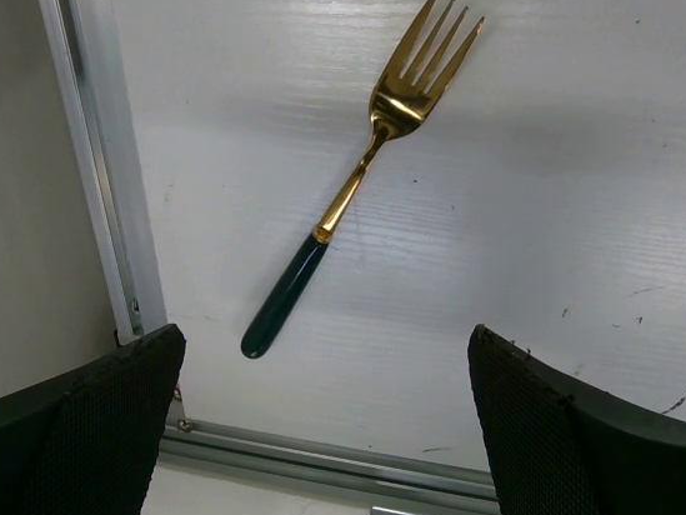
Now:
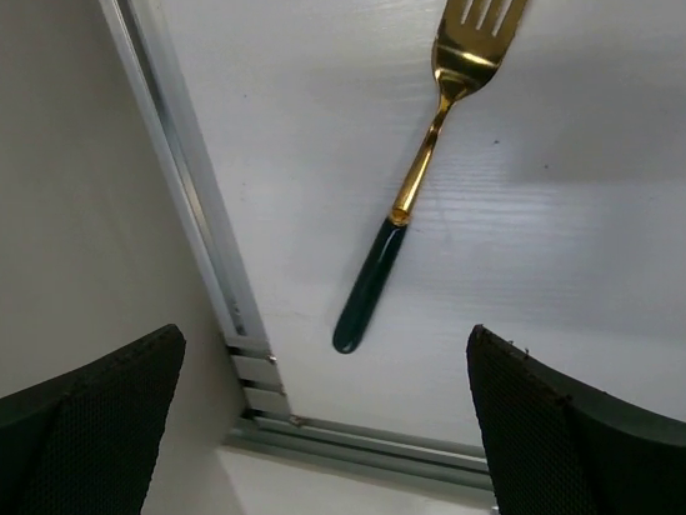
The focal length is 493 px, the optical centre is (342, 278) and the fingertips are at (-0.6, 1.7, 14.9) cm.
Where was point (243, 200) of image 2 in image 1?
[167, 200]
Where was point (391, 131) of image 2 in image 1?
[324, 158]
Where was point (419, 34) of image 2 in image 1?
[361, 78]
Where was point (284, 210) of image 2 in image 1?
[208, 215]
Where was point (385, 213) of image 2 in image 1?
[309, 230]
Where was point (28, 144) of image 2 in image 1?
out of view
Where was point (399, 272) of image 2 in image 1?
[315, 286]
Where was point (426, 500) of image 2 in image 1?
[310, 502]
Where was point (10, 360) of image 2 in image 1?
out of view
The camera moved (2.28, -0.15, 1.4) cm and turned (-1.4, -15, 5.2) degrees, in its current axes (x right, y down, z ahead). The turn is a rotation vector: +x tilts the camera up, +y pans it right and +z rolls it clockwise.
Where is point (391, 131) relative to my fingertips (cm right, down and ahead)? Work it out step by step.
Same point in image 1: (324, 158)
Lens distortion: small
Without the rotation = (324, 158) rotated by (1.4, 15, -5.2) degrees = (443, 138)
Disparity in x = 443 - 391 = 52 px
Pixels from centre = 443 - 342 = 101 px
Depth = (focal length × move right - pixels from centre × move ahead) / disparity = (493 × 2.28 - 101 × 1.4) / 52 = (1124.04 - 141.4) / 52 = 982.64 / 52 = 18.9 cm
Right of the camera = (x - centre x) × depth / focal length = (391 - 342) × 18.9 / 493 = 1.9 cm
Down from the camera = (y - centre y) × depth / focal length = (131 - 278) × 18.9 / 493 = -5.6 cm
Offset = (right, down, depth) - fingertips = (1.9, -5.6, 18.9) - (-0.6, 1.7, 14.9) = (2.5, -7.3, 4.0) cm
Is that point where the fingertips would close? no
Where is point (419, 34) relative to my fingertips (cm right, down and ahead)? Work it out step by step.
Same point in image 1: (361, 78)
Lens distortion: small
Without the rotation = (361, 78) rotated by (1.4, 15, -5.2) degrees = (475, 48)
Disparity in x = 475 - 419 = 56 px
Pixels from centre = 475 - 342 = 133 px
Depth = (focal length × move right - pixels from centre × move ahead) / disparity = (493 × 2.28 - 133 × 1.4) / 56 = (1124.04 - 186.2) / 56 = 937.84 / 56 = 16.7 cm
Right of the camera = (x - centre x) × depth / focal length = (419 - 342) × 16.7 / 493 = 2.6 cm
Down from the camera = (y - centre y) × depth / focal length = (34 - 278) × 16.7 / 493 = -8.3 cm
Offset = (right, down, depth) - fingertips = (2.6, -8.3, 16.7) - (-0.6, 1.7, 14.9) = (3.2, -10.0, 1.8) cm
Is that point where the fingertips would close? no
